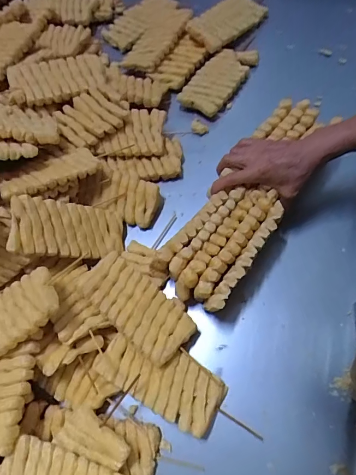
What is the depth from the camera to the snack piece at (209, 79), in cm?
63.6
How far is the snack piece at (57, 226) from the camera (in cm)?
48.0
